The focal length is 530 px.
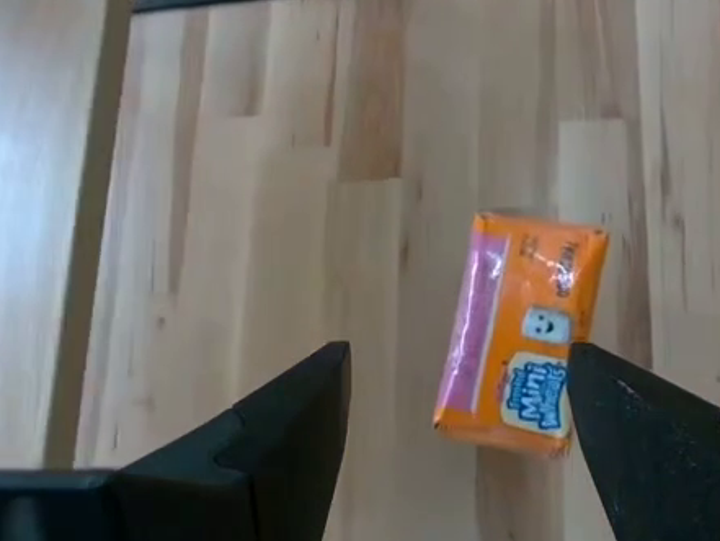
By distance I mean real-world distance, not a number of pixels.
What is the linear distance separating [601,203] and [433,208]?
0.299 ft

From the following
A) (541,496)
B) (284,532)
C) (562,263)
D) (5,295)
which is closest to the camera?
(284,532)

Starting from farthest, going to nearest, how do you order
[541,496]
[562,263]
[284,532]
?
[541,496], [562,263], [284,532]

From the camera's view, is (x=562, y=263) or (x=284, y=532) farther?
(x=562, y=263)

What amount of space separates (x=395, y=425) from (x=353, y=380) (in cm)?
3.4

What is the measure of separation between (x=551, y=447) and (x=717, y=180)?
0.20 meters

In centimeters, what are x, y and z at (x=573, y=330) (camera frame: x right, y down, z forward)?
(6.3, 1.8, 14.9)

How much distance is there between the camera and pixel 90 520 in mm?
38

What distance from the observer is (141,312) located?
1.103 feet

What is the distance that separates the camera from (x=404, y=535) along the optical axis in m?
0.27

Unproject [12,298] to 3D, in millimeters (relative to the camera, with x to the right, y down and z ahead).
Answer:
(-107, 9, 176)

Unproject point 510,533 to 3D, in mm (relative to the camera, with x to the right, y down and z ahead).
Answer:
(75, 132, 256)

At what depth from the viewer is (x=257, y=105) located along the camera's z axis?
0.34 metres

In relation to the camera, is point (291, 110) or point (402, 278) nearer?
point (402, 278)

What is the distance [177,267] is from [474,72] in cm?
21.2

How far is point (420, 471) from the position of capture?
0.896ft

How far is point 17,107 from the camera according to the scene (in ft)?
0.62

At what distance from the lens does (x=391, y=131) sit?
0.31m

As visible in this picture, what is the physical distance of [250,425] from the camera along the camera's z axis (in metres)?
0.07

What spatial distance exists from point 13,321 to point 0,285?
13 millimetres

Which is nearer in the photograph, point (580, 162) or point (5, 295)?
point (5, 295)

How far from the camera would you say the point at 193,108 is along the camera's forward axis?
352 mm

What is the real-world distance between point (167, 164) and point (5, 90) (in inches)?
6.22
